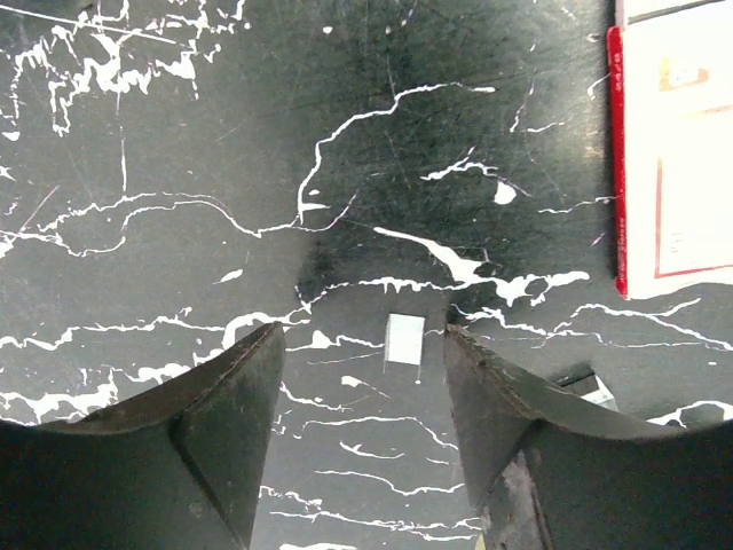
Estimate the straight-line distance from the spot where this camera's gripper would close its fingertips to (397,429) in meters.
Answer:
0.05

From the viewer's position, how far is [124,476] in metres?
0.05

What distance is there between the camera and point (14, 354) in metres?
0.21

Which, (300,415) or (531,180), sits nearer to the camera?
(531,180)

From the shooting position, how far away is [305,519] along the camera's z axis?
22.6 cm

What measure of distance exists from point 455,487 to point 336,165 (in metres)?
0.14

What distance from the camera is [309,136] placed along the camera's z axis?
0.420 feet

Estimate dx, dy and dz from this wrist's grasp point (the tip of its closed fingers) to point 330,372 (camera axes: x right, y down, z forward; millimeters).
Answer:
(-13, 17, 23)

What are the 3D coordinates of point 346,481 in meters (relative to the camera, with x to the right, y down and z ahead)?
(-0.010, 0.093, 0.204)

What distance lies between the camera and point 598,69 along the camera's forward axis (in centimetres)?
10.6

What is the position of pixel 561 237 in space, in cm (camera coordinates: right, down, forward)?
(5.6, -1.2, 12.8)

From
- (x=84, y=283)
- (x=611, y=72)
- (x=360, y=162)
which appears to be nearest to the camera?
(x=611, y=72)

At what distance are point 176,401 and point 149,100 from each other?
3.76 inches

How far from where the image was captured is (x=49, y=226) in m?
0.17

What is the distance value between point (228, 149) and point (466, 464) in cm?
11.3

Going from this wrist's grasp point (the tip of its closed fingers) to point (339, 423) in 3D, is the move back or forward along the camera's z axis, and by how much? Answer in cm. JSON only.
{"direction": "forward", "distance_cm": 3.6}

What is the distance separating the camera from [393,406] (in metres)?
0.17

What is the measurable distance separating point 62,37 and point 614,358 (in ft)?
0.64

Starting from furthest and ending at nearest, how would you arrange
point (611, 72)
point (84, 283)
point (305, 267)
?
point (84, 283)
point (305, 267)
point (611, 72)

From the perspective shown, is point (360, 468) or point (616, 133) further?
point (360, 468)

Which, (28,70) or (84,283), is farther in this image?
(84,283)

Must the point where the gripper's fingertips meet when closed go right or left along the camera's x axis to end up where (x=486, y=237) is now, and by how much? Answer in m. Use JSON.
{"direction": "right", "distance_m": 0.037}

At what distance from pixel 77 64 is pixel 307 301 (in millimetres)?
100

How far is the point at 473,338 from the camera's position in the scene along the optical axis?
0.14 meters

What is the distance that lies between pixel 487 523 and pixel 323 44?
4.81 inches

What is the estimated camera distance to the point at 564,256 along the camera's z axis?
130mm

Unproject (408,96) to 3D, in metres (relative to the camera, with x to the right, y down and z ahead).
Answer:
(0.011, -0.048, 0.117)
